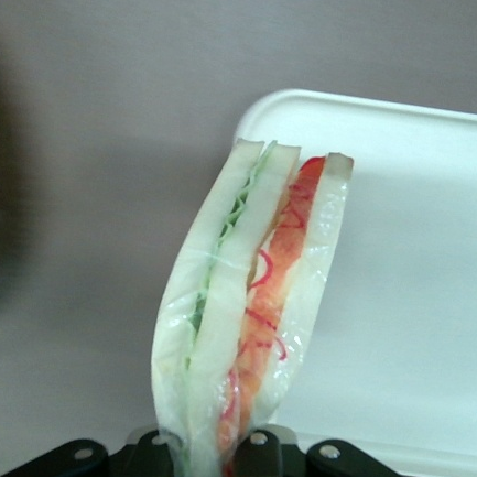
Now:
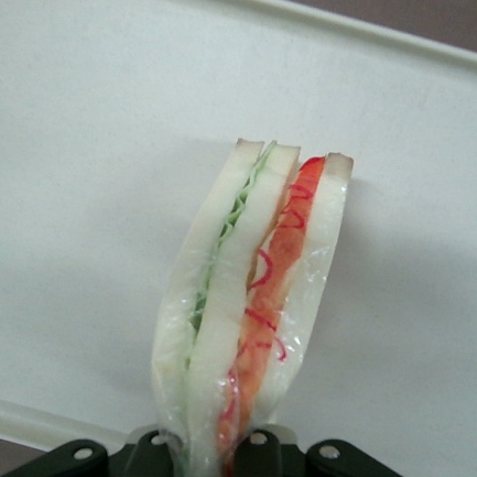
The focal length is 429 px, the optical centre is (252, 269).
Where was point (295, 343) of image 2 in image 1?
moved
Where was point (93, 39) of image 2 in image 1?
[360, 156]
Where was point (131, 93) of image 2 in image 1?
[390, 193]
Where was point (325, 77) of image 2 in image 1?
out of view
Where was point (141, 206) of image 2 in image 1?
[392, 275]
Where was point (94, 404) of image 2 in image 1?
[343, 422]
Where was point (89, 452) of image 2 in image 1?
on the gripper
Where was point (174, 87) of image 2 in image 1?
[425, 185]
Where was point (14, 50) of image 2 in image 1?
hidden
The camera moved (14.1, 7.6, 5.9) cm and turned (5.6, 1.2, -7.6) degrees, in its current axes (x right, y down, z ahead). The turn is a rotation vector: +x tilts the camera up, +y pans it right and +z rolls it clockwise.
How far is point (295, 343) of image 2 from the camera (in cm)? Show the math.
Same point in image 1: it moved, so can't triangulate
Depth by eye ≈ 13.6 cm
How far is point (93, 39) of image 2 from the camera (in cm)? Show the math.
Same point in image 1: (360, 156)
Lens distortion: small
Corrected for the turn = (360, 156) rotated by (-5.6, -1.2, 7.6) degrees = (359, 214)
Parallax in x = 359 - 93 = 266 px
Pixels from centre = 359 - 252 = 107 px
Depth = (focal length × move right - pixels from centre × move ahead) / parallax = (429 × 14.1 - 107 × 5.9) / 266 = (6048.9 - 631.3) / 266 = 5417.6 / 266 = 20.4 cm
